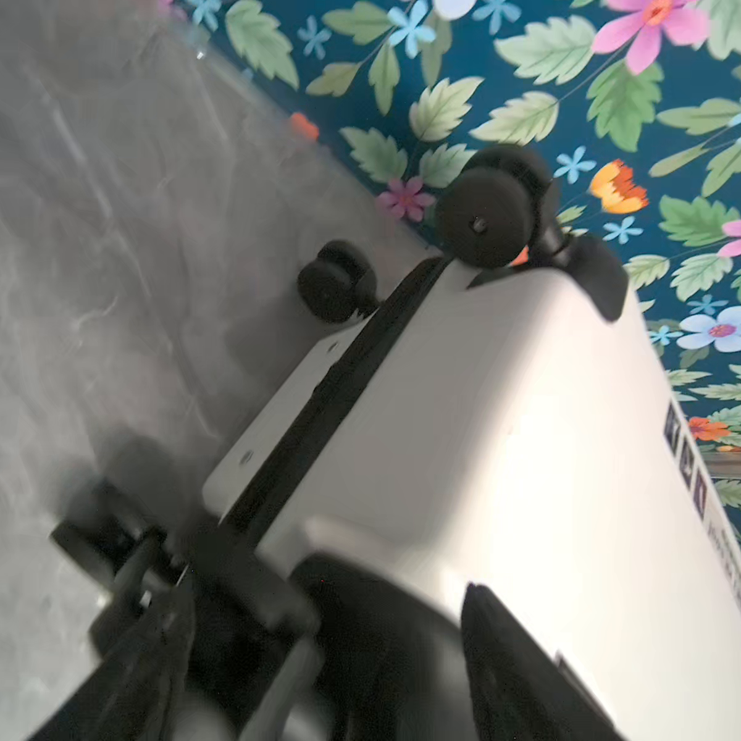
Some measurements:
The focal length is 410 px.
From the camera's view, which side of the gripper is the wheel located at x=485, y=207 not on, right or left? left
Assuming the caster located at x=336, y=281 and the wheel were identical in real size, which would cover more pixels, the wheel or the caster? the wheel
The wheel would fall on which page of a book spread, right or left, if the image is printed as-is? right
